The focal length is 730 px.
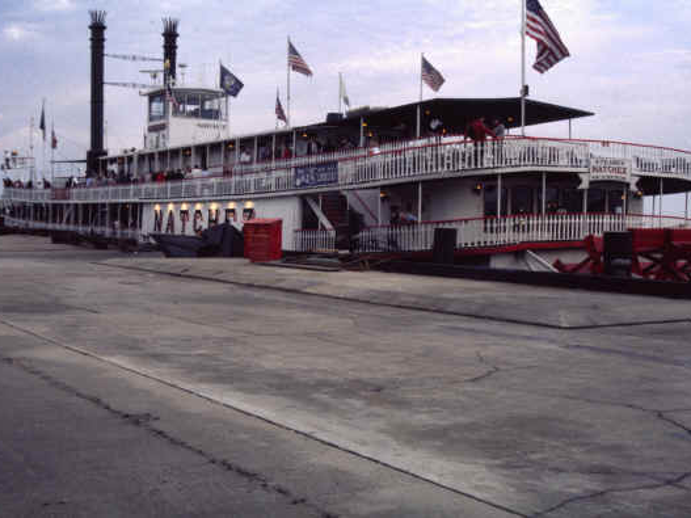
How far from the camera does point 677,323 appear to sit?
44.2ft

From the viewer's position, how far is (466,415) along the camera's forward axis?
6372 mm

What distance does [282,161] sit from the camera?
32000 millimetres

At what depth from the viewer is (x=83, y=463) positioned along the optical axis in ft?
15.3

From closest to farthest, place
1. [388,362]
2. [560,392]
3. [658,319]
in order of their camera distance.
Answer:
1. [560,392]
2. [388,362]
3. [658,319]

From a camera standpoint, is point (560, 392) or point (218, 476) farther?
point (560, 392)

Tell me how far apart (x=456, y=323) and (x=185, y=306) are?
5.58m

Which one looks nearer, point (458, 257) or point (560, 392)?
point (560, 392)

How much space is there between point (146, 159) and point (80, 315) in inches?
1550

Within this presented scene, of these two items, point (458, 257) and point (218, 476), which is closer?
point (218, 476)

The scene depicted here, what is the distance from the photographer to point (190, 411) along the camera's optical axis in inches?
243

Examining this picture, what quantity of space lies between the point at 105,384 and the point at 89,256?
29792mm

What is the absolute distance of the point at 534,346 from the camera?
34.8 ft

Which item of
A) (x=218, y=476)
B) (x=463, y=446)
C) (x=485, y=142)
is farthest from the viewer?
(x=485, y=142)

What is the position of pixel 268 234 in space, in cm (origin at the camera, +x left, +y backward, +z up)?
(281, -2659, 91)

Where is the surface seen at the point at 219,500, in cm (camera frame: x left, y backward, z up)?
(70, -408, -135)

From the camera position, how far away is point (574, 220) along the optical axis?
22645 mm

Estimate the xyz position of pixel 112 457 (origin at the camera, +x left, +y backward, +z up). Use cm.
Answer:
(155, -482, -132)

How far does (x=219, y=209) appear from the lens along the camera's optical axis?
36.5 metres

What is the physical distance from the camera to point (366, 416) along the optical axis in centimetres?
627

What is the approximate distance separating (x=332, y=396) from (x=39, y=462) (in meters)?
3.00

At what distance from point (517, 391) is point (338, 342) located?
3.65 meters

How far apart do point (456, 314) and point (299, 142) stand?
21.0m
